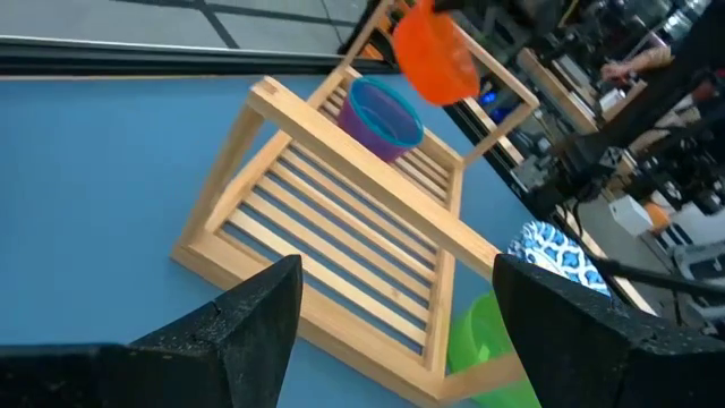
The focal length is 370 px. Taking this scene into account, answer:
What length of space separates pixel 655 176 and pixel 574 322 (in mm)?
2693

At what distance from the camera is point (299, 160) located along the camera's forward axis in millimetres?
402

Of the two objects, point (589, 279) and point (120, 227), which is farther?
point (589, 279)

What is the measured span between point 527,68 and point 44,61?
6.471 feet

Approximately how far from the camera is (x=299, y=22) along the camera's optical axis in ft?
7.898

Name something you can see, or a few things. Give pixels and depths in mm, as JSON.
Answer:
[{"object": "blue bowl", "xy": [383, 116], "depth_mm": 497}]

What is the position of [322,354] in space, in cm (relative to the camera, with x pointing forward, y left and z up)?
(29.1, 3.5, -11.6)

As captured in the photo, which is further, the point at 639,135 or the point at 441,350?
the point at 639,135

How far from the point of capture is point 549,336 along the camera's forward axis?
7.9 centimetres

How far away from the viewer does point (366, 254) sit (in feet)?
1.255

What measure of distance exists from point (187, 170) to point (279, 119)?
0.185 metres

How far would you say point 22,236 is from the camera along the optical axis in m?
0.222

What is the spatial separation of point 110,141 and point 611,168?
2.295ft

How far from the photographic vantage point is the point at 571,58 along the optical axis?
7.026 feet

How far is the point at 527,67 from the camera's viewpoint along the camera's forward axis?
1841mm

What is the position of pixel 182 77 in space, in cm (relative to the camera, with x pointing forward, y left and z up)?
(37.7, 19.0, 13.4)

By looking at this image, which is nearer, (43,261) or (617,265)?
(43,261)

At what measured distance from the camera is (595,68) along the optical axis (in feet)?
7.828
